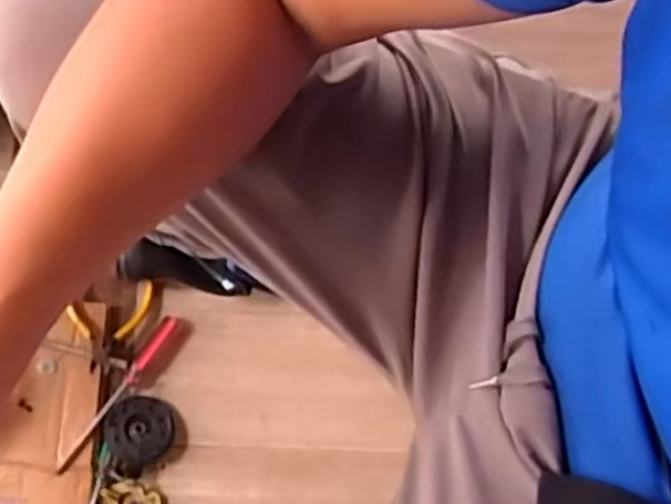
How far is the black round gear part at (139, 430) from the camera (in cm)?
81.6
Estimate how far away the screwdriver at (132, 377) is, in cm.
82.1
